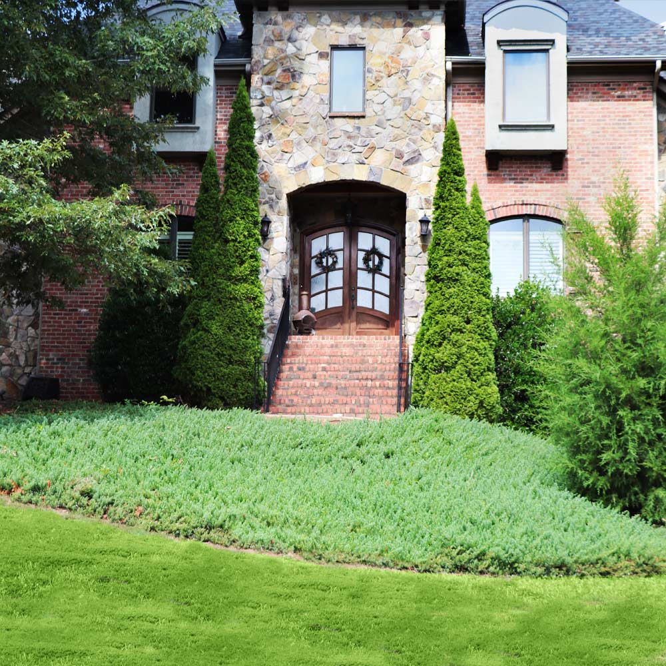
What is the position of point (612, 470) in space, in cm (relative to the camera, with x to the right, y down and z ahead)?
(269, 133, 765)

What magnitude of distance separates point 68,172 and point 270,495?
6635 millimetres

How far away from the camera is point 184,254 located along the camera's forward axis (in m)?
13.9

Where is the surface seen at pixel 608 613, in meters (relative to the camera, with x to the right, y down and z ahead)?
(1.88, 1.91, 5.41)

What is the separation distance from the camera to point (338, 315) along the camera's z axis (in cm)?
1432

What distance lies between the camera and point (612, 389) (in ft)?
25.6

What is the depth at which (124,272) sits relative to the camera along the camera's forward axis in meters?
9.96

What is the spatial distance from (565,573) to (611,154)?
9.08m

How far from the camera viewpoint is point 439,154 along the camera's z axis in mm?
13023

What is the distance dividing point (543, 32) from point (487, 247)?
4300mm

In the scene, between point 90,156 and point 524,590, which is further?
point 90,156

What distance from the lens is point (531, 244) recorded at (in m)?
13.5

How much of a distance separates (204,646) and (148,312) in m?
8.27

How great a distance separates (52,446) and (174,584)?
10.2ft

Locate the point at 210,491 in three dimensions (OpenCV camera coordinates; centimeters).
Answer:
(-113, 145, 727)

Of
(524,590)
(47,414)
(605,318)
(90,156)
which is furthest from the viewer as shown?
(90,156)

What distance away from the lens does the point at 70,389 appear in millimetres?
13516

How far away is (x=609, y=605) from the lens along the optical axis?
18.3ft

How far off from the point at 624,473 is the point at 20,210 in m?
6.93

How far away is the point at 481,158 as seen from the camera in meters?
13.6

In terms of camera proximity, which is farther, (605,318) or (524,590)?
(605,318)

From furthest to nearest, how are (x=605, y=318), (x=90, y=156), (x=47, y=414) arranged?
1. (x=90, y=156)
2. (x=47, y=414)
3. (x=605, y=318)

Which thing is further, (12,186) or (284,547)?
(12,186)
